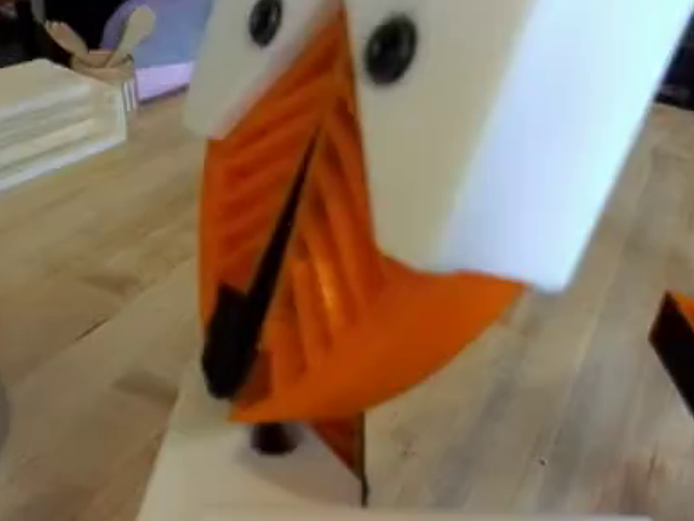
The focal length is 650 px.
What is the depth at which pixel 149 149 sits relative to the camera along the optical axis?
626 mm

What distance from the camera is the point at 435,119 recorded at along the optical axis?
0.100 m

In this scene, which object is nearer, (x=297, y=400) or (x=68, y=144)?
(x=297, y=400)

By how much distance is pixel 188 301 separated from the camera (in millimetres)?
445

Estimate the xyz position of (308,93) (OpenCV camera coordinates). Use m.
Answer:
(-0.008, -0.035, 0.140)

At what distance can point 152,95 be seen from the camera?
0.714 meters

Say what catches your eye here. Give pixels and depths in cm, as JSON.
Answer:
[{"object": "holder", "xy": [110, 77], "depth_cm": 63.9}]

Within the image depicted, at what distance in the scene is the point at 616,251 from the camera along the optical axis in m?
0.550

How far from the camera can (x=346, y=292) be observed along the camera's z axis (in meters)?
0.125

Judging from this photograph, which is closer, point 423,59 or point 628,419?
point 423,59

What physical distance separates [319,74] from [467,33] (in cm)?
5.0

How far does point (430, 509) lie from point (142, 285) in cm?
25.0

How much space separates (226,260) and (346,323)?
0.046 meters

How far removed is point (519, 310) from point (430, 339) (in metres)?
0.367

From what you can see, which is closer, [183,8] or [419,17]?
[419,17]

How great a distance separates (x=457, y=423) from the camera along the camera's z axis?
0.376m

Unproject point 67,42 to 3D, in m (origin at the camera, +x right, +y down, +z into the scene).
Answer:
(-0.252, -0.196, 0.598)

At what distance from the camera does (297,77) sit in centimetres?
14.2
